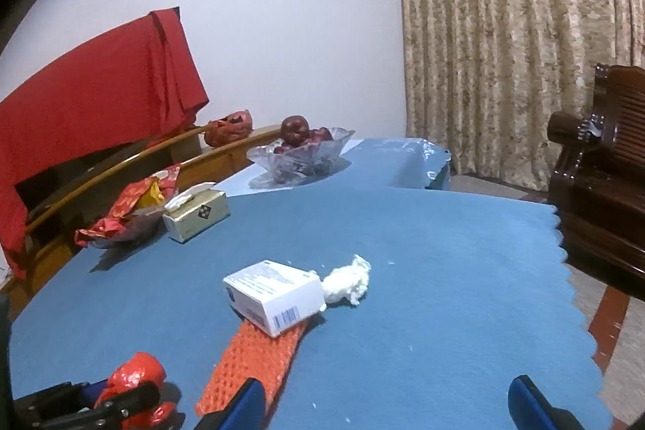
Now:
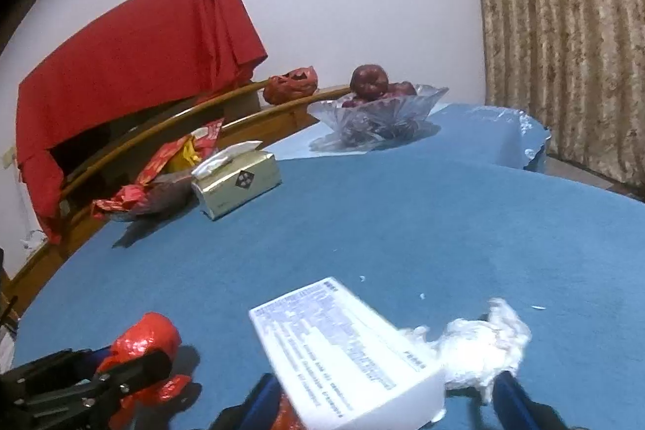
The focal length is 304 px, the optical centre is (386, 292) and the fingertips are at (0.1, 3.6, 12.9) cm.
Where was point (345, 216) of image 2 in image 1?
[278, 232]
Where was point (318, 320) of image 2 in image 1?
[264, 272]
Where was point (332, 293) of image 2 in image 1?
[268, 265]
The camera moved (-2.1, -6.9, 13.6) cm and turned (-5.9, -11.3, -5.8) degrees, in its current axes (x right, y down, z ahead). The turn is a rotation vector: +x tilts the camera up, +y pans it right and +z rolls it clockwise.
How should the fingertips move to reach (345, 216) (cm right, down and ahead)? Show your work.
Match in image 1: (278, 232)
Lens distortion: too large to triangulate
Depth by eye: about 29.8 cm
Right of the camera: about -4.2 cm
Down from the camera: about -7.7 cm
Offset = (right, down, depth) - fingertips = (-4.2, -7.7, 29.8) - (0.1, 3.6, 12.9) = (-4.3, -11.3, 16.9) cm
Is that point where the fingertips would close? no
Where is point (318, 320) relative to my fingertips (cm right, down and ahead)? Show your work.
Match in image 1: (264, 272)
Lens distortion: small
Corrected for the turn = (264, 272) rotated by (5.9, 11.3, 5.8) degrees = (332, 233)
Disparity in y = 233 - 320 = -87 px
Pixels from centre = 233 - 292 = -59 px
Depth = (focal length * move down - pixels from centre * move ahead) / disparity = (304 * (-6.9) - (-59) * 13.6) / (-87) = (-2097.6 - (-802.4)) / (-87) = -1295.2 / (-87) = 14.9 cm
Right of the camera = (x - centre x) * depth / focal length = (318 - 386) * 14.9 / 304 = -3.3 cm
Down from the camera = (y - centre y) * depth / focal length = (320 - 292) * 14.9 / 304 = 1.4 cm
Offset = (right, down, depth) - fingertips = (-3.3, 1.4, 14.9) - (0.1, 3.6, 12.9) = (-3.4, -2.2, 2.0) cm
Is that point where the fingertips would close? no
